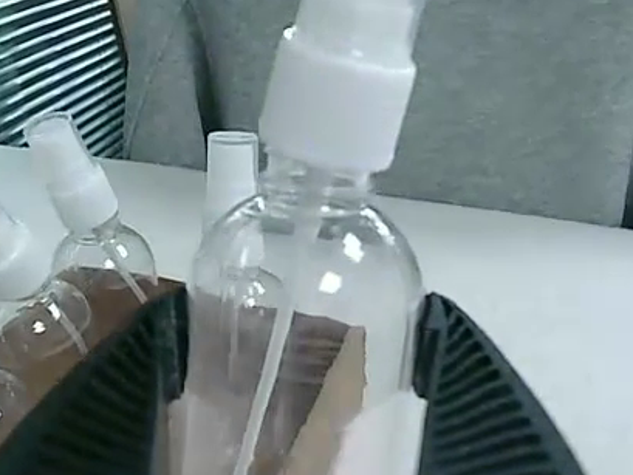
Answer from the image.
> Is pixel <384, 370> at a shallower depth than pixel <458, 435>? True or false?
false
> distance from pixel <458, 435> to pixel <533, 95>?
~13.9 inches
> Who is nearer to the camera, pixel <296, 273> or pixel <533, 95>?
pixel <296, 273>
